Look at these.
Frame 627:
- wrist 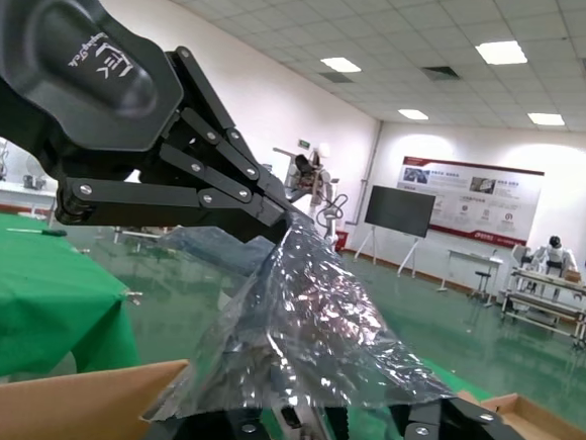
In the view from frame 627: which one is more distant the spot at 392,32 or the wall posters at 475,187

Farther: the wall posters at 475,187

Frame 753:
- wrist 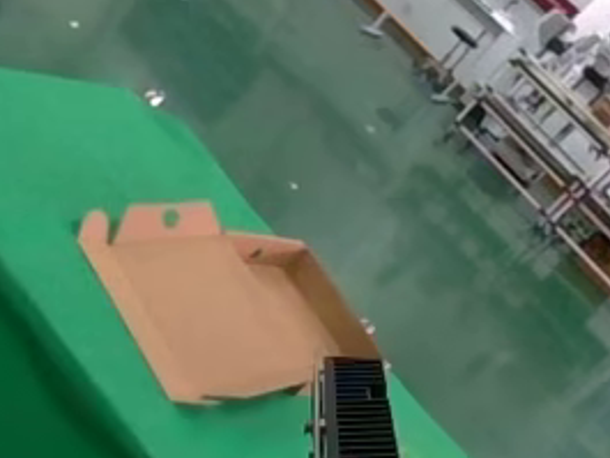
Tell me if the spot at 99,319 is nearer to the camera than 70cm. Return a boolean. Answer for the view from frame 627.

false

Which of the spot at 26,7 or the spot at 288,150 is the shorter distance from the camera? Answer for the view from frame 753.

It looks like the spot at 26,7 is nearer.

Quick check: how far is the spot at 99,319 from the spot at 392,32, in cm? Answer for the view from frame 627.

It comes to 601cm.

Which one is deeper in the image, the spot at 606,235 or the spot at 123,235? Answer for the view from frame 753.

The spot at 606,235 is deeper.

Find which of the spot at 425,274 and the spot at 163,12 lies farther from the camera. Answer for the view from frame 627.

The more distant is the spot at 425,274.

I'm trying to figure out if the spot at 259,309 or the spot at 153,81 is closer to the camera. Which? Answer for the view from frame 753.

The spot at 259,309 is nearer the lens.

